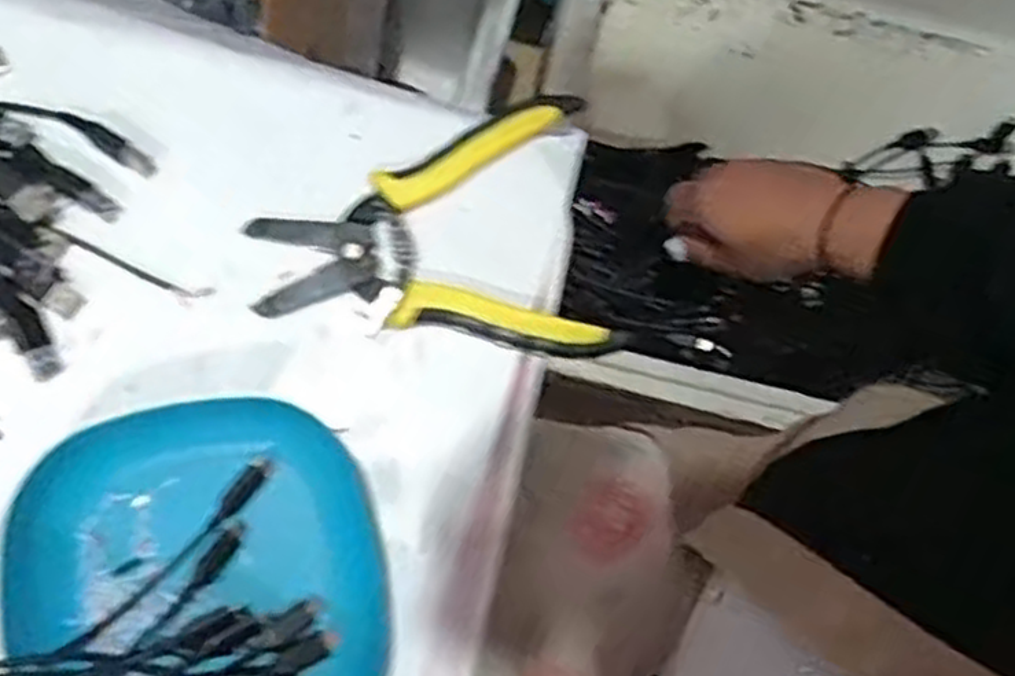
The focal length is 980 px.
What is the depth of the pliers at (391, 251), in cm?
43.5
